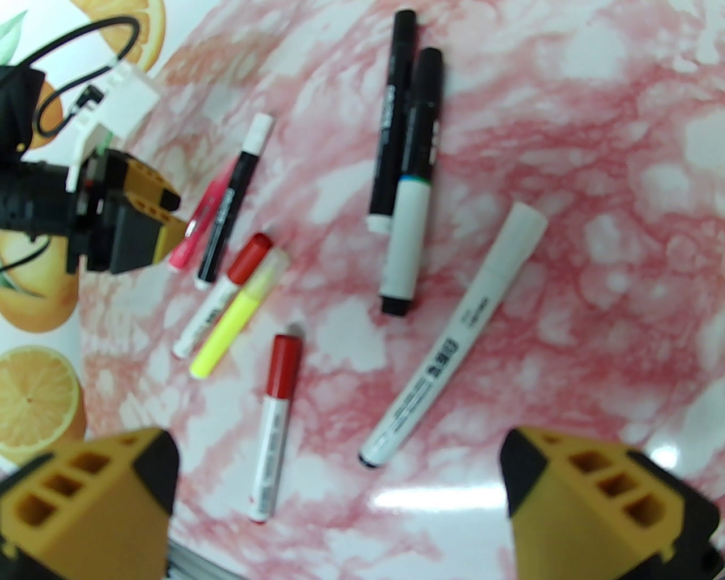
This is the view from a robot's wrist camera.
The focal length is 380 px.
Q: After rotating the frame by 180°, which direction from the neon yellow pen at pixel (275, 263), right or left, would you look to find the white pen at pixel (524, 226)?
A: left
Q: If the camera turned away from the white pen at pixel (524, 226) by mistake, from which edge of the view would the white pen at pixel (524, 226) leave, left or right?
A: right
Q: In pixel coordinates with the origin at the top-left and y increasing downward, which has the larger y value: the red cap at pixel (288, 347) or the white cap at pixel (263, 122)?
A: the red cap
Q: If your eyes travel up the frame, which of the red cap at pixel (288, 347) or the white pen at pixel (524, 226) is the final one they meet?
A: the white pen
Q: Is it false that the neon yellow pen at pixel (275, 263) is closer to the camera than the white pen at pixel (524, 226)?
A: yes
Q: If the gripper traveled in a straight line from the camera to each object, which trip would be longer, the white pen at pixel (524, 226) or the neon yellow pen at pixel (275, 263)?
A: the neon yellow pen
